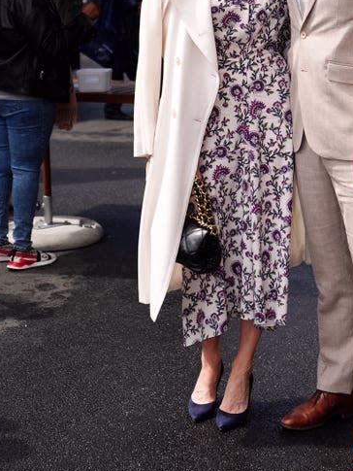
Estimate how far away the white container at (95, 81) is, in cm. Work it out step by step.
Edge pixels: (75, 81), (111, 81)
Real size: about 22.9 cm
Apparent size = 111 - 75 = 36 px
Focal length: about 1050 px
Distance from the camera = focal length * real size / apparent size = 1050 * 22.9 / 36 = 667.9 cm
